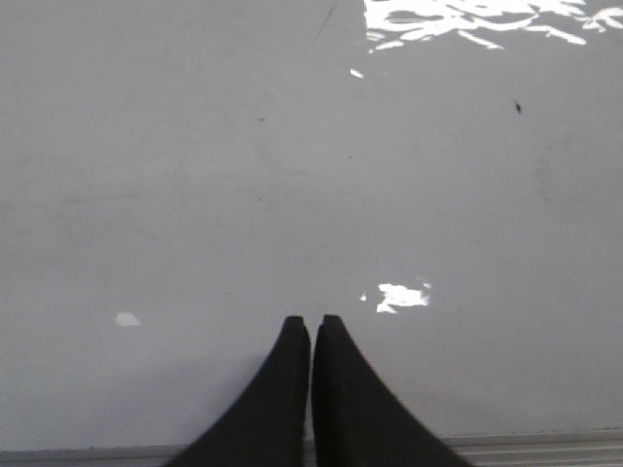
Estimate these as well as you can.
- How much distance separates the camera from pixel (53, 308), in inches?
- about 6 inches
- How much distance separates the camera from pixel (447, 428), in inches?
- about 5 inches
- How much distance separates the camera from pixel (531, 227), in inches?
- about 6 inches
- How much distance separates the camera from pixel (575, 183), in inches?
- about 6 inches
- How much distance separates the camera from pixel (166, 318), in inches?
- about 6 inches
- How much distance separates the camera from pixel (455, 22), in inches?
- about 6 inches
